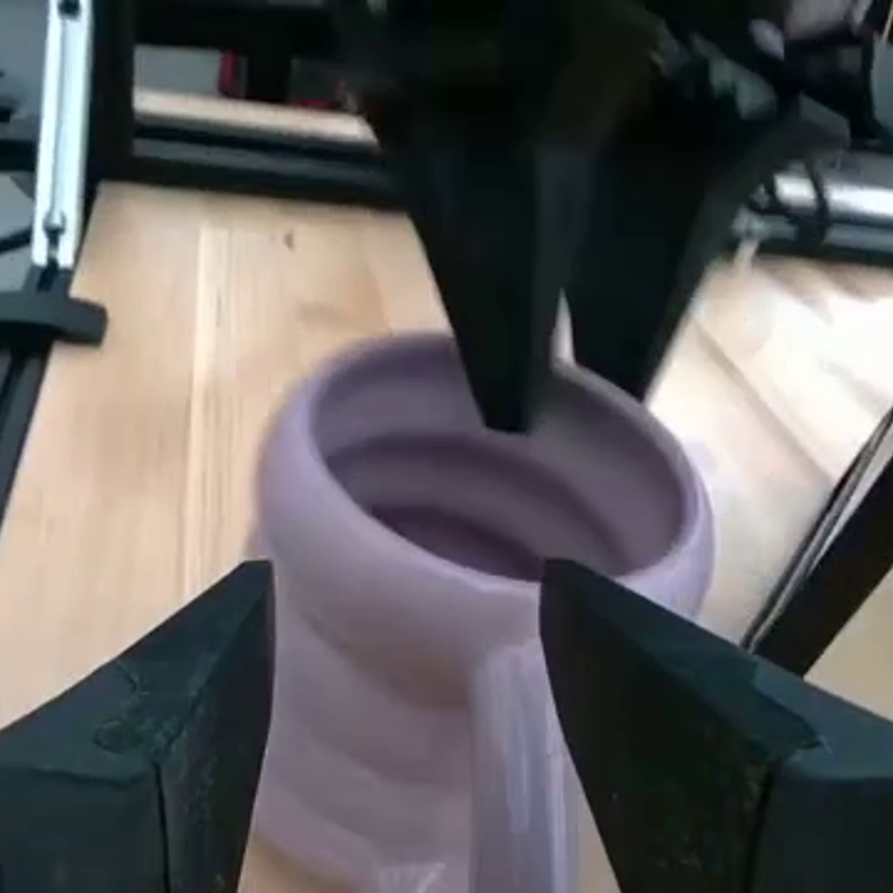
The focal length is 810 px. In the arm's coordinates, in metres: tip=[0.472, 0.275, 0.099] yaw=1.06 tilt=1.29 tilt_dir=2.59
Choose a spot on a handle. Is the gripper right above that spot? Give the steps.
Handle: pixel (527, 782)
Spot straight below the gripper: (399, 657)
Error right in the picture ~ 0.018 m
Error up in the picture ~ -0.015 m
Picture right, in the arm's axes = (cos(yaw), sin(yaw)) = (cos(1.06), sin(1.06)) = (0.489, 0.872)
Picture up, in the arm's axes = (-sin(yaw), cos(yaw)) = (-0.872, 0.489)
Move = error right * picture right + error up * picture up = 0.018 * (0.489, 0.872) + (-0.015) * (-0.872, 0.489) = (0.022, 0.008) m
Goal = tip + move = (0.472, 0.275) + (0.022, 0.008) = (0.494, 0.283) m
Length of the move = sqrt(0.022**2 + 0.008**2) = 0.023 m
Lined up (within 0.02 m)? 0.023 >= 0.02, so no
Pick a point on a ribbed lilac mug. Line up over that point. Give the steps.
Ribbed lilac mug: pixel (422, 507)
Spot straight below the gripper: (399, 657)
Error right in the picture ~ 0.014 m
Error up in the picture ~ 0.066 m
Picture right, in the arm's axes = (cos(yaw), sin(yaw)) = (cos(1.06), sin(1.06)) = (0.489, 0.872)
Picture up, in the arm's axes = (-sin(yaw), cos(yaw)) = (-0.872, 0.489)
Move = error right * picture right + error up * picture up = 0.014 * (0.489, 0.872) + 0.066 * (-0.872, 0.489) = (-0.051, 0.044) m
Goal = tip + move = (0.472, 0.275) + (-0.051, 0.044) = (0.421, 0.319) m
Length of the move = sqrt((-0.051)**2 + 0.044**2) = 0.067 m
Lined up before the move (within 0.02 m)? 0.067 >= 0.02, so no
